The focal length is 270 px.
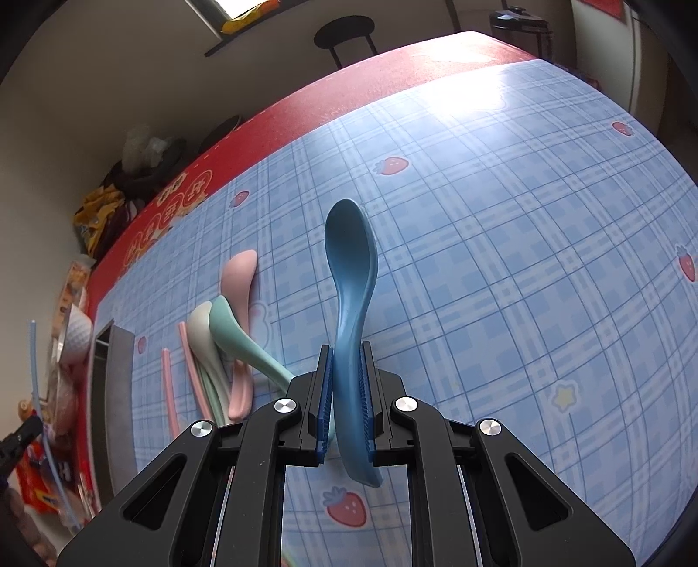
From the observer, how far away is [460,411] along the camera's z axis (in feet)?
0.39

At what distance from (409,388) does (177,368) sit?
0.22 metres

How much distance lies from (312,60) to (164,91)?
0.65m

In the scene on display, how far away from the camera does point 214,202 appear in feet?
1.04

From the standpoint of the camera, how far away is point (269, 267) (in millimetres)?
218

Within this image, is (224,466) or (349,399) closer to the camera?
(224,466)

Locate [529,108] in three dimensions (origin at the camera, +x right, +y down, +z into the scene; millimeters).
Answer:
(186, -181, 175)

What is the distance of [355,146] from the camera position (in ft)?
0.79

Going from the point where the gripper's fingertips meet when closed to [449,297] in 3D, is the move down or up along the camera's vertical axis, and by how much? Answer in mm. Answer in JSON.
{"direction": "up", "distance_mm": 32}

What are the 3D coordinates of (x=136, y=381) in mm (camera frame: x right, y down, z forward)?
(-261, 116, 249)

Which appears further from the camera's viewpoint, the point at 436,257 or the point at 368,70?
the point at 368,70

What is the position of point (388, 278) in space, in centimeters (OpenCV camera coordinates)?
(2.8, -0.7, 16.9)

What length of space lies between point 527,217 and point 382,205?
0.349 ft

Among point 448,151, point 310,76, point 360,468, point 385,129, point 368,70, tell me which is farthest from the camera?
point 310,76

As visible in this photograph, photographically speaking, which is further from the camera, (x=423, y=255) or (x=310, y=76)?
(x=310, y=76)

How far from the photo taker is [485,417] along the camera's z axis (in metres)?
0.11

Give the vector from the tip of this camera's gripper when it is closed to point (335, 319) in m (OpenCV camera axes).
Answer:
(-0.007, -0.017, 0.043)

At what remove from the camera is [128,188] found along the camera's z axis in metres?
0.75

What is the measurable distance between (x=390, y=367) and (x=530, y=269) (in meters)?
0.10

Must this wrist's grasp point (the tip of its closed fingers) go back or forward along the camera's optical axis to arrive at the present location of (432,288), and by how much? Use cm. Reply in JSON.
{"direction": "forward", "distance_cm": 2.5}

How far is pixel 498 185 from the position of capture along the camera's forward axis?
0.16 metres

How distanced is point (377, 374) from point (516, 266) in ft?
0.35

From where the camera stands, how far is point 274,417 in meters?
0.07

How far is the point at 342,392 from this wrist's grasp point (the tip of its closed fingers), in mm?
20

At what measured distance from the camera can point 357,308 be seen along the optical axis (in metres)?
0.13

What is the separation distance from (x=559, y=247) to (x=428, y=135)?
0.15 m

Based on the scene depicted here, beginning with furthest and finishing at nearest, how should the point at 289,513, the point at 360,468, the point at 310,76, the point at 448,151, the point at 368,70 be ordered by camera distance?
the point at 310,76 > the point at 368,70 > the point at 448,151 > the point at 289,513 > the point at 360,468
